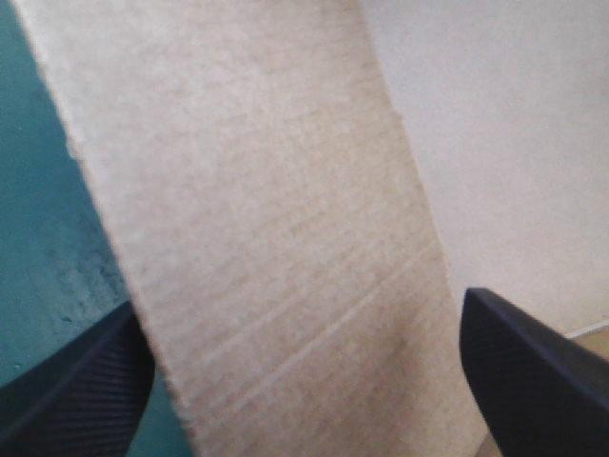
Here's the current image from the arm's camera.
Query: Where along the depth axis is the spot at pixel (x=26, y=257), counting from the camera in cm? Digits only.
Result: 21
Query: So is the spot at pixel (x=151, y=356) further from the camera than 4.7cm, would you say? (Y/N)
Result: Y
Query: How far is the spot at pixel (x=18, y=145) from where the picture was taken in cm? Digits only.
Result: 20
